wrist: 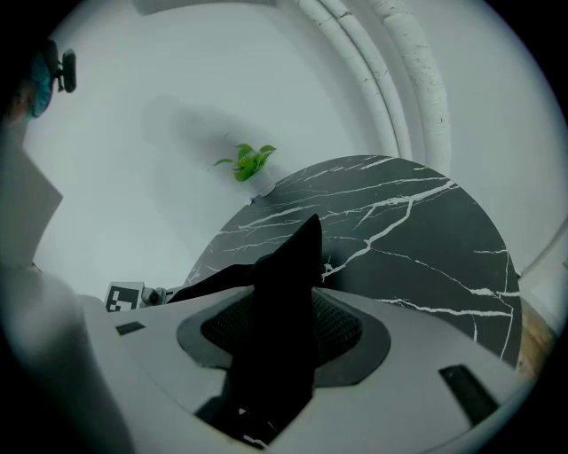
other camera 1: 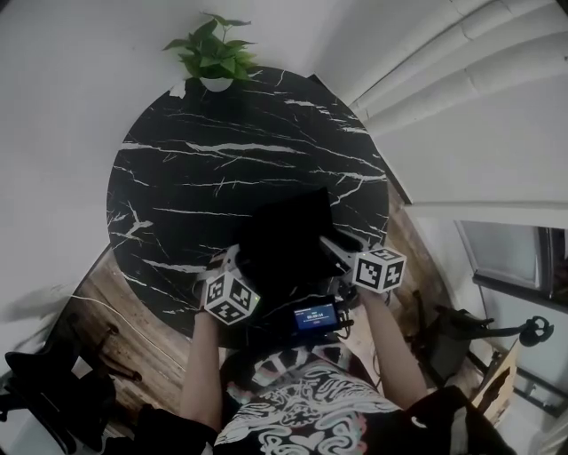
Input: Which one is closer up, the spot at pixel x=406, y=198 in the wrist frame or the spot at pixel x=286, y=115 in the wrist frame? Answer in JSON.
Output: {"value": "spot at pixel x=406, y=198 in the wrist frame"}
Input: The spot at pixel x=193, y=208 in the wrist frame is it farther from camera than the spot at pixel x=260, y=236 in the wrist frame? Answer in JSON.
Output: {"value": true}
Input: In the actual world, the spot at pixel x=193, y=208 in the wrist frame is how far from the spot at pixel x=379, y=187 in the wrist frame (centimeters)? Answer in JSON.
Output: {"value_cm": 68.4}
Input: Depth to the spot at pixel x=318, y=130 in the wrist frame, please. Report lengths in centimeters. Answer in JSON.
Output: {"value_cm": 55.6}
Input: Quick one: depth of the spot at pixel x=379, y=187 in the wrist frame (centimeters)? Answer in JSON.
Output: {"value_cm": 19.9}
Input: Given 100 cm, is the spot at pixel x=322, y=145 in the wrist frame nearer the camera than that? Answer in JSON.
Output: {"value": true}
